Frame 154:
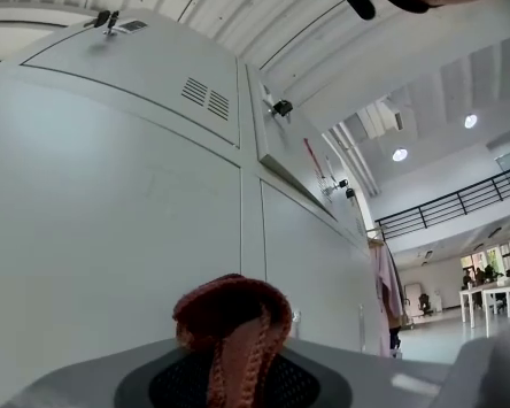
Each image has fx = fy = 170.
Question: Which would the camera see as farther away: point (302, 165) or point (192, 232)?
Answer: I think point (302, 165).

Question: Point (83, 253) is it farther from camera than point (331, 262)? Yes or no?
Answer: No

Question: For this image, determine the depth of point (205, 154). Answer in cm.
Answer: Around 16.7 cm.

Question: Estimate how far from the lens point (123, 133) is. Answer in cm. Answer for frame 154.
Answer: About 11.2 cm from the camera.

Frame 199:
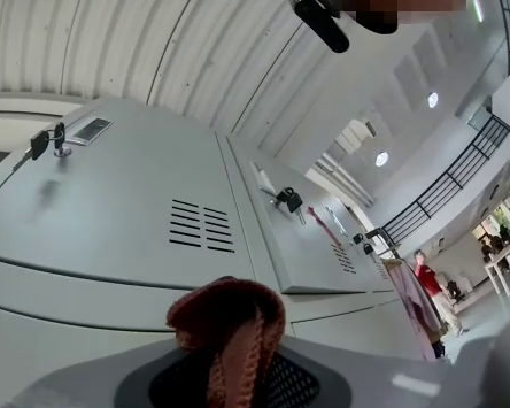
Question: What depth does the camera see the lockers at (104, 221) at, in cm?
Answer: I'd estimate 10.7 cm.

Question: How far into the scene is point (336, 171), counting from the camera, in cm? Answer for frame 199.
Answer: It's roughly 510.4 cm from the lens.

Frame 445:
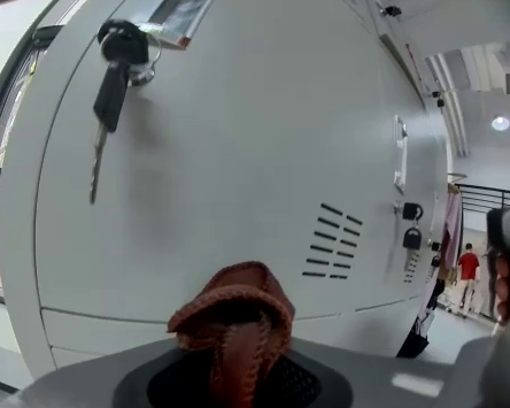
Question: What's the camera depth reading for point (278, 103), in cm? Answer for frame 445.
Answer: The depth is 11.5 cm.

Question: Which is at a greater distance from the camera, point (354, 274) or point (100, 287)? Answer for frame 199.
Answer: Point (354, 274) is the farther one.

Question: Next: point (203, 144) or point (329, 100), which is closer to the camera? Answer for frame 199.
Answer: Point (203, 144) is the nearer one.

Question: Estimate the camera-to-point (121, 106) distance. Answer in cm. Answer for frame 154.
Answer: I'd say 12.1 cm.

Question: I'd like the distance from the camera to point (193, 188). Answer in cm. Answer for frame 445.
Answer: Maybe 8.8 cm.

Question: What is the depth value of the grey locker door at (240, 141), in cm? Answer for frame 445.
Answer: The camera is 10.1 cm from the grey locker door at (240, 141).

